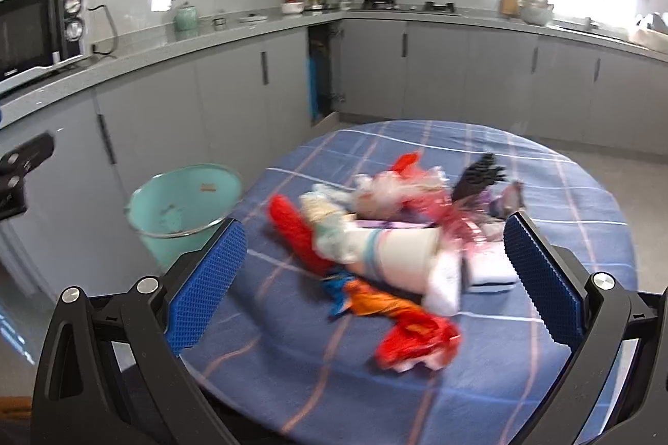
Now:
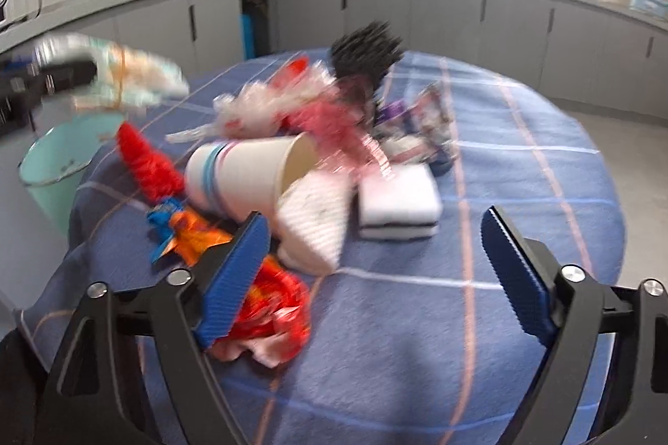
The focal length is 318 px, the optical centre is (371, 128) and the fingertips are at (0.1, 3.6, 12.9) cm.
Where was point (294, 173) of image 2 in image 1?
[434, 253]
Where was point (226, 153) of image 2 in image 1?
[383, 238]
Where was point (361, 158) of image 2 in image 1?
[471, 240]
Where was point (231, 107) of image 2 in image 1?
[365, 187]
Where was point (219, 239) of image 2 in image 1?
[386, 298]
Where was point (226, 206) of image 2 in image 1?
[384, 275]
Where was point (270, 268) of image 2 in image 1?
[421, 314]
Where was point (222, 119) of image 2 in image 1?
[358, 194]
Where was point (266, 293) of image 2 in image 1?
[429, 329]
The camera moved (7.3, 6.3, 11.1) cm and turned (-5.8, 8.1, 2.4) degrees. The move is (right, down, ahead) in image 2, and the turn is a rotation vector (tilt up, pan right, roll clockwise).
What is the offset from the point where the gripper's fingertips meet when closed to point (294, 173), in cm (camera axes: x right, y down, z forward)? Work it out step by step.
Match in image 1: (434, 253)
Lens distortion: too large to triangulate
Estimated depth ~ 19.4 cm
Right of the camera = (x - centre x) * depth / focal length = (294 - 371) * 19.4 / 318 = -4.7 cm
Down from the camera = (y - centre y) * depth / focal length = (173 - 128) * 19.4 / 318 = 2.7 cm
Offset = (right, down, depth) - fingertips = (-4.7, 2.7, 19.4) - (0.1, 3.6, 12.9) = (-4.8, -0.9, 6.5) cm
If I closed now, would that point be between the fingertips? no
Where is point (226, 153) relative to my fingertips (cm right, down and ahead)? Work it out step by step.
Match in image 1: (383, 238)
Lens distortion: too large to triangulate
Estimated depth ~ 20.4 cm
Right of the camera ~ -10.1 cm
Down from the camera ~ 1.7 cm
Offset = (right, down, depth) - fingertips = (-10.1, 1.7, 20.4) - (0.1, 3.6, 12.9) = (-10.2, -1.9, 7.5) cm
If I closed now, would that point be between the fingertips? no
